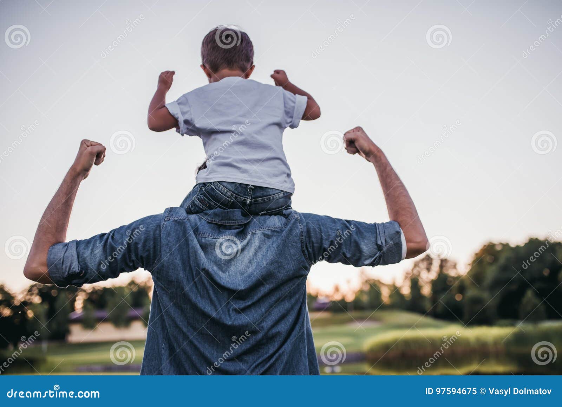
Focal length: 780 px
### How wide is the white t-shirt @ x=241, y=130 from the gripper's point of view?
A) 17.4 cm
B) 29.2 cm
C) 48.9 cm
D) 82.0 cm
B) 29.2 cm

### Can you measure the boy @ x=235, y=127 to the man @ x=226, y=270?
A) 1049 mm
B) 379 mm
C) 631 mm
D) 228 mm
B) 379 mm

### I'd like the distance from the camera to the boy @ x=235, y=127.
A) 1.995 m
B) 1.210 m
A) 1.995 m

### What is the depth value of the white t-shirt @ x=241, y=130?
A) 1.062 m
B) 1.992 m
B) 1.992 m

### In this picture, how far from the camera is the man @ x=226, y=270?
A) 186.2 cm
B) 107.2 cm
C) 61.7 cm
A) 186.2 cm

